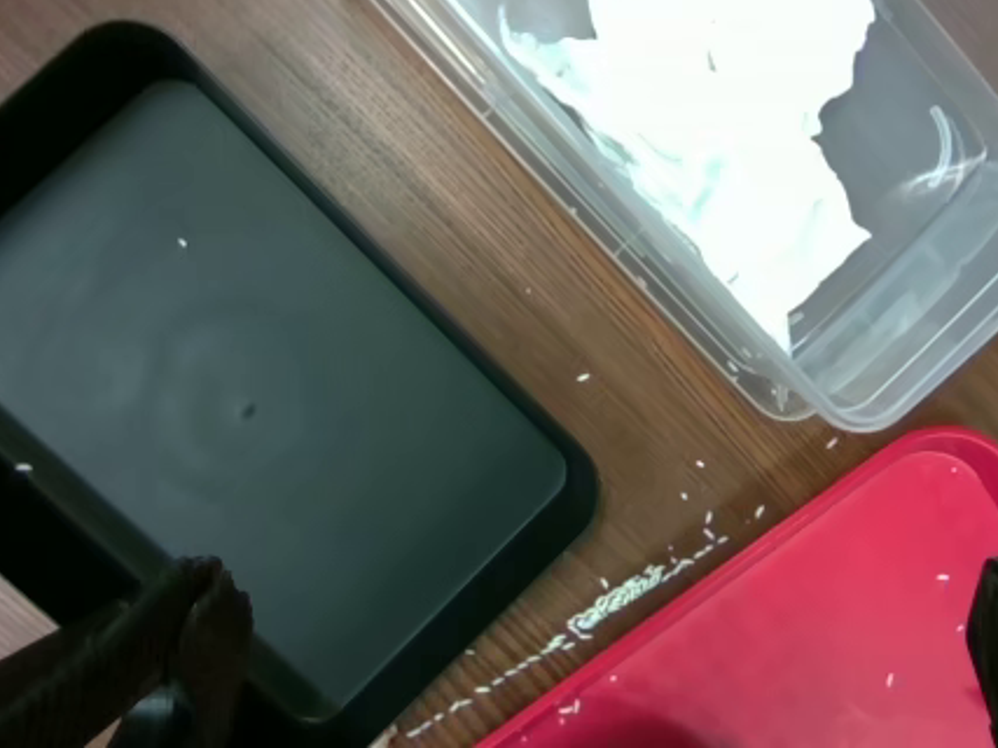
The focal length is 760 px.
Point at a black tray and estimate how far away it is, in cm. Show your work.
Location: (169, 377)
Edges: (17, 584), (363, 239)
Apparent size = sqrt((363 - 17)^2 + (584 - 239)^2) = 489 px
Real size: about 19.6 cm
Distance = focal length * real size / apparent size = 760 * 19.6 / 489 = 30.5 cm
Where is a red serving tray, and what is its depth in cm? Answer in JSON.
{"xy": [802, 653], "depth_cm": 36.2}
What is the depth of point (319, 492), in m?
0.329
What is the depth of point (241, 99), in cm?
32.2
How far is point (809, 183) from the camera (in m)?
0.337
